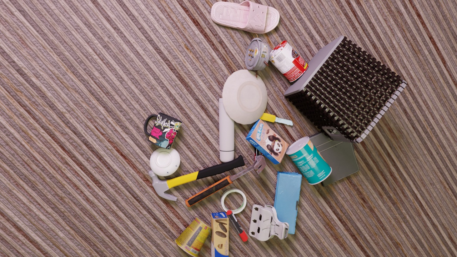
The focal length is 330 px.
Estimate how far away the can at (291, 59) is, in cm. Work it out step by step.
Opposite edges: (274, 47), (301, 75)
True span ≈ 13.5 cm
Apparent span = sqrt((301 - 274)^2 + (75 - 47)^2) = 39 px
Depth = focal length * true span / apparent span = 330 * 13.5 / 39 = 114.2 cm
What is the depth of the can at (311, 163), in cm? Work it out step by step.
Opposite edges: (294, 141), (323, 180)
True span ≈ 17.6 cm
Apparent span = sqrt((323 - 294)^2 + (180 - 141)^2) = 49 px
Depth = focal length * true span / apparent span = 330 * 17.6 / 49 = 118.5 cm
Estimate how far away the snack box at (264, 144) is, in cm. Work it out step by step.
Opposite edges: (251, 127), (284, 155)
True span ≈ 15.2 cm
Apparent span = sqrt((284 - 251)^2 + (155 - 127)^2) = 43 px
Depth = focal length * true span / apparent span = 330 * 15.2 / 43 = 116.7 cm
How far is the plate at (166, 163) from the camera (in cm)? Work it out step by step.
Opposite edges: (149, 162), (180, 162)
True span ≈ 10.4 cm
Apparent span = 180 - 149 = 31 px
Depth = focal length * true span / apparent span = 330 * 10.4 / 31 = 110.7 cm
